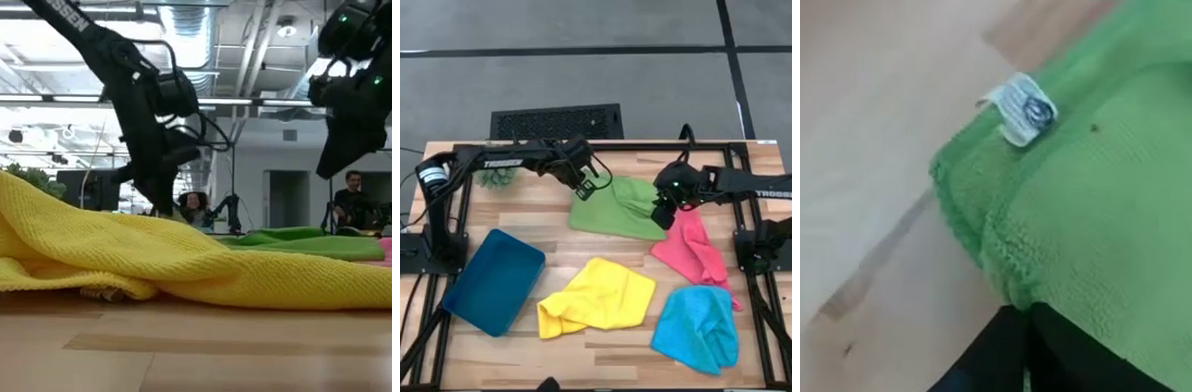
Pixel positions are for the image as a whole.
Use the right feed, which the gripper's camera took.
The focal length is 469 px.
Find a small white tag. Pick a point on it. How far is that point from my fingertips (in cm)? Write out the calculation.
Where the fingertips would meet: at (1021, 325), depth ≈ 11.0 cm
Small white tag: at (1021, 110), depth ≈ 14.3 cm
Forward = object depth − fingertip depth = 14.3 − 11.0 = 3.3 cm
Right of the fingertips ≈ 0.3 cm
Down from the fingertips ≈ -6.0 cm
Total distance = √(forward² + right² + down²) = √(3.3² + 0.3² + (-6.0)²) = 6.9 cm
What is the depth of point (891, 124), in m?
0.167
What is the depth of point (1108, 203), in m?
0.157
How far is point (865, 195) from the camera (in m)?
0.166
